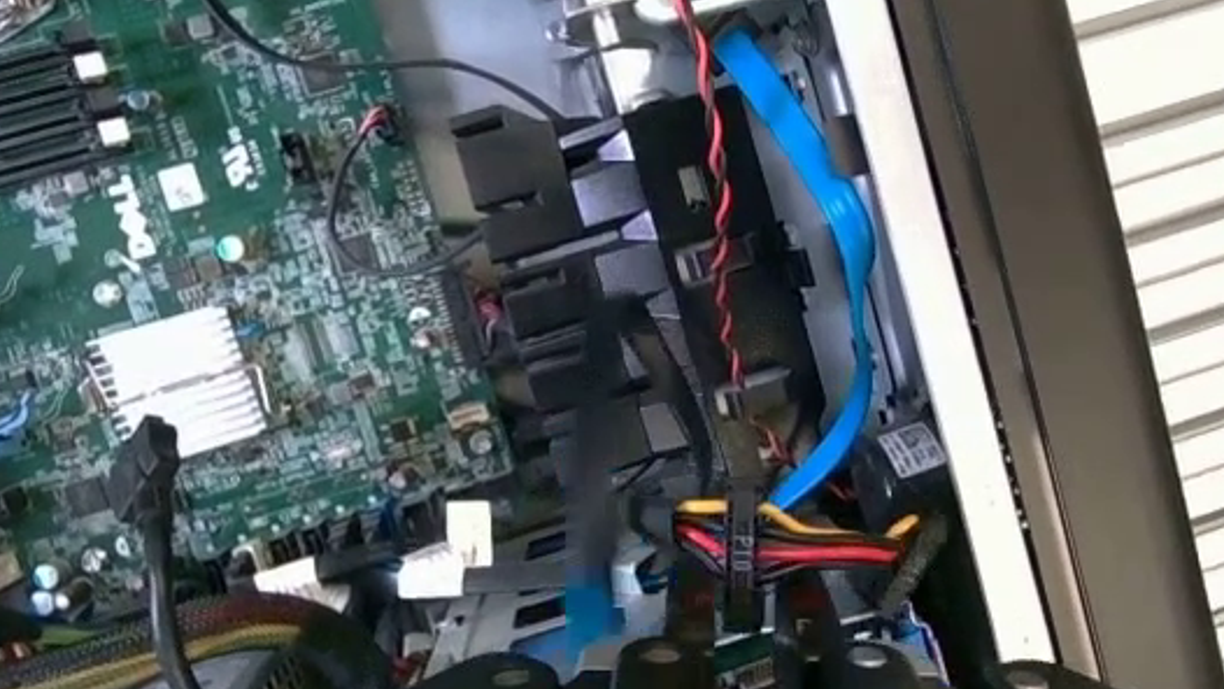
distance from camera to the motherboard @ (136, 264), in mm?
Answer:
Roughly 298 millimetres.
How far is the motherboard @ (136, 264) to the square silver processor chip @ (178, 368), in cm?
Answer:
Around 3.8 centimetres.
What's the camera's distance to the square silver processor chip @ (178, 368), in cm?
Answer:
The square silver processor chip @ (178, 368) sits about 29.3 centimetres away.
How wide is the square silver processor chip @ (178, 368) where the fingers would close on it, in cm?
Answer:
4.6 centimetres, roughly.
